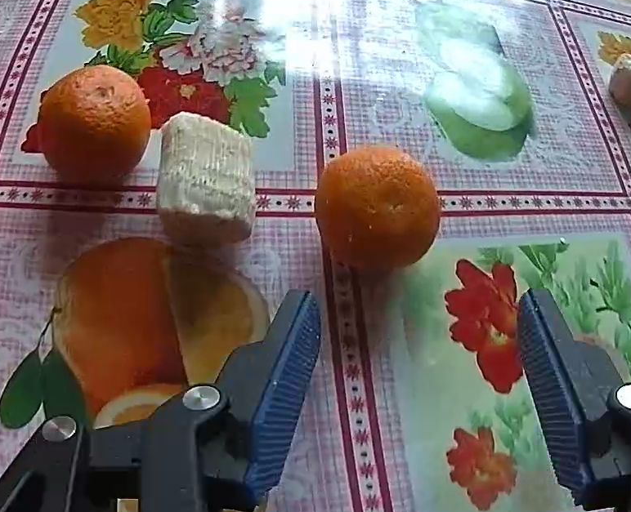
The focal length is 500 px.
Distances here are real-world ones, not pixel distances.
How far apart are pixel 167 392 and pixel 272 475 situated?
5.8 centimetres

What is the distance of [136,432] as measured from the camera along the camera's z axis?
0.083 meters

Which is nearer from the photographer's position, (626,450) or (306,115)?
(626,450)

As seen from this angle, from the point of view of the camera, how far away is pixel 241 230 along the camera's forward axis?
0.137m

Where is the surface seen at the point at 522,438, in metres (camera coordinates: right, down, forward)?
(0.059, 0.057, 0.136)

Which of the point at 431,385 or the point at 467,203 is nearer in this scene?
the point at 431,385

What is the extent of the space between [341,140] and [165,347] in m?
0.089

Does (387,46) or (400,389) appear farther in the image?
(387,46)

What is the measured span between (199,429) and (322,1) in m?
0.179

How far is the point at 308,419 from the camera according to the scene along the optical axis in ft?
0.440

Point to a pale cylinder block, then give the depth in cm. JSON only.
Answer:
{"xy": [207, 177], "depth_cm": 12.9}

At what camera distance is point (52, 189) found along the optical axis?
149 millimetres

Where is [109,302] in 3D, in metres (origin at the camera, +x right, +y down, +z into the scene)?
(-0.061, 0.015, 0.139)

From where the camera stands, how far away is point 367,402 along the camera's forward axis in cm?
13.8

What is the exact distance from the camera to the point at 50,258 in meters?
0.141

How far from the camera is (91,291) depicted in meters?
0.139

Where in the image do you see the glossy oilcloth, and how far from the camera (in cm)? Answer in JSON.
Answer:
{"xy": [490, 451], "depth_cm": 13.4}

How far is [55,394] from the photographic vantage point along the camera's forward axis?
0.127 metres
